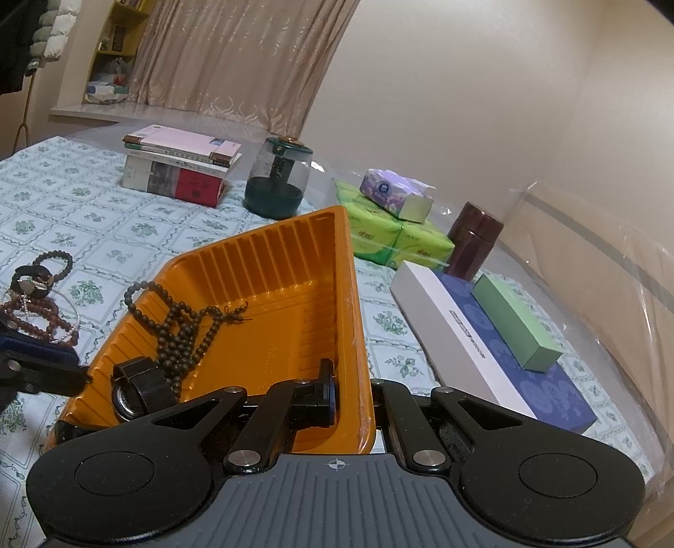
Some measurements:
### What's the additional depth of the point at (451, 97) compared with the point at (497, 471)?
1172 millimeters

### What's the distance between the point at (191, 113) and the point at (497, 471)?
2223 millimeters

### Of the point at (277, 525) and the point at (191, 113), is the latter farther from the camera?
yes

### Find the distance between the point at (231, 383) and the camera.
220 millimeters

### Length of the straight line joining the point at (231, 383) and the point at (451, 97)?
1536 millimeters

